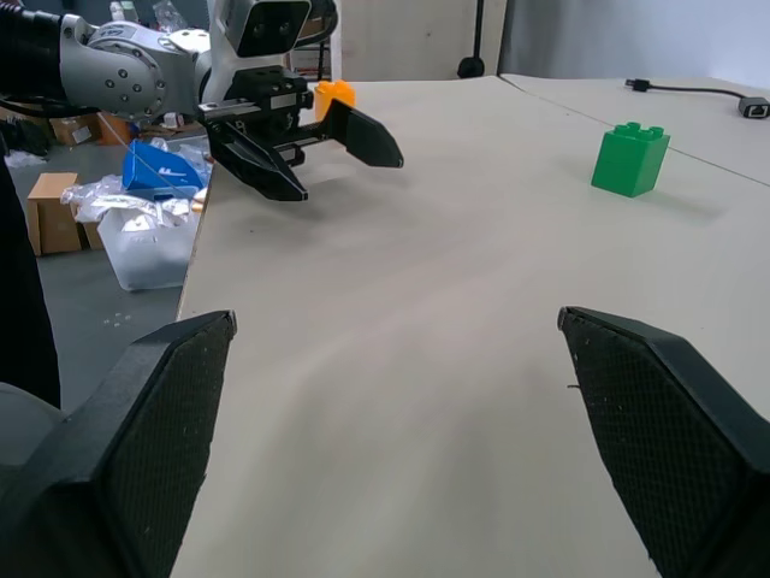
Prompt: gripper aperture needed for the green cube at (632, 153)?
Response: roughly 1.6 inches

